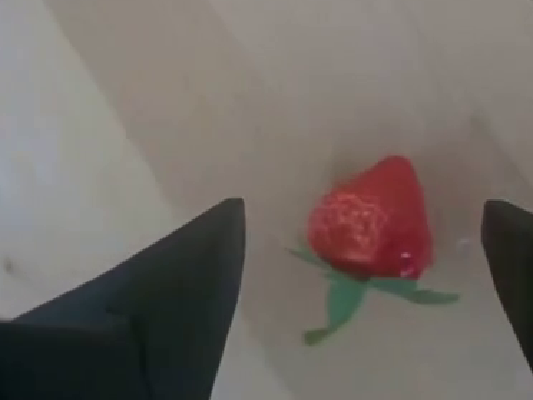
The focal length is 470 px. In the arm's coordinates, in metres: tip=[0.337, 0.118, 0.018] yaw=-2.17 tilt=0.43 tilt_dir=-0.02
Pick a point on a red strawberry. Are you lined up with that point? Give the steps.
Red strawberry: pixel (368, 232)
Where the gripper would land: (380, 226)
Offset right in the picture ≈ -0.003 m
Offset up in the picture ≈ -0.001 m
Picture right, in the arm's axes = (cos(yaw), sin(yaw)) = (cos(-2.17), sin(-2.17)) = (-0.564, -0.826)
Picture up, in the arm's axes = (-sin(yaw), cos(yaw)) = (0.826, -0.564)
Move = offset right · picture right + offset up · picture up = -0.003 · (-0.564, -0.826) + (-0.001) · (0.826, -0.564) = (0.001, 0.003) m
Goal = tip + move = (0.337, 0.118) + (0.001, 0.003) = (0.338, 0.121) m
Length of the move = √(0.001² + 0.003²) = 0.003 m
Lined up (within 0.02 m)? 0.003 < 0.02, so yes
